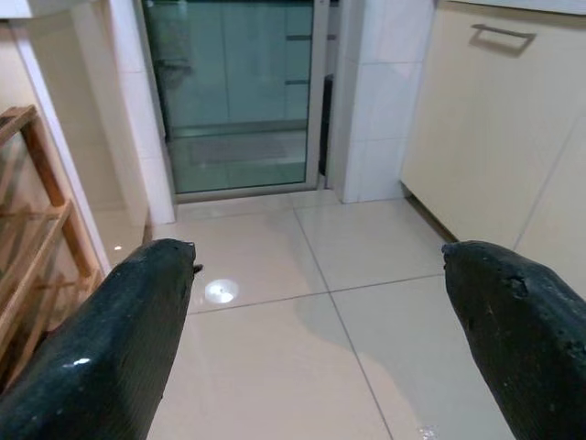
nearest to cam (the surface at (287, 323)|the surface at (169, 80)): The surface at (287, 323).
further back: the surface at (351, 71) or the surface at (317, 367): The surface at (351, 71).
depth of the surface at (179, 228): 1305 mm.
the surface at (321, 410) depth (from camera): 809 mm.
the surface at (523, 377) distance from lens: 69 mm.
